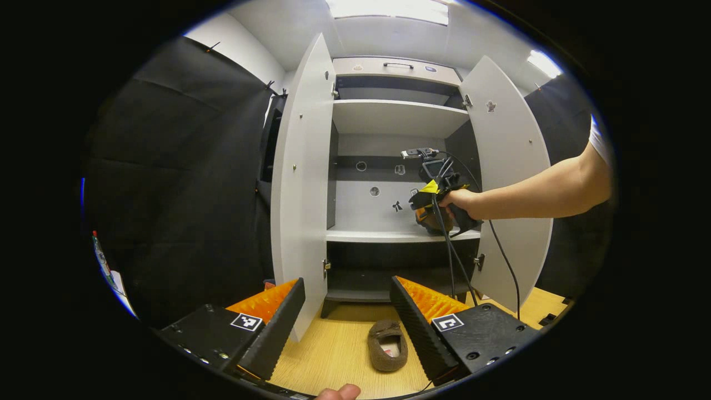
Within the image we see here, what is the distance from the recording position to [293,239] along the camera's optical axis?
23.6 cm

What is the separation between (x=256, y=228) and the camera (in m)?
0.815

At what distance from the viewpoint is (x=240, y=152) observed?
0.735 meters

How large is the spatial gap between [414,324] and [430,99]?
818 millimetres

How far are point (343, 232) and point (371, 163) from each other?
351 millimetres

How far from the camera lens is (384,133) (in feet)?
2.270

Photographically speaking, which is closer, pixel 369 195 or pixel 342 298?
pixel 342 298

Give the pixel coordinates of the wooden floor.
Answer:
(333, 356)

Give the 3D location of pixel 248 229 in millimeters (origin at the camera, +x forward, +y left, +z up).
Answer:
(786, 542, -161)

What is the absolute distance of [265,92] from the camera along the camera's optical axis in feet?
2.771

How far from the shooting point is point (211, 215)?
0.577 metres

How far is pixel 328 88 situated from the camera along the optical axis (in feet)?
1.327

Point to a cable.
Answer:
[452, 261]

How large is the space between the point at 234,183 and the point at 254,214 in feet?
0.690

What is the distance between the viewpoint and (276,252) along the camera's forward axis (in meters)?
0.197

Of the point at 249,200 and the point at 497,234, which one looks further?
the point at 249,200

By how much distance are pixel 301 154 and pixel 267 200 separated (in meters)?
0.664

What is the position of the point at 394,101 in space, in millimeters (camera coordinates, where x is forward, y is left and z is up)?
(465, -125, 354)

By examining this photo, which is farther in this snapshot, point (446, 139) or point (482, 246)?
point (446, 139)

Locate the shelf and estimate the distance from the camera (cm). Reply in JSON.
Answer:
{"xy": [377, 236], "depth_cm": 44.5}
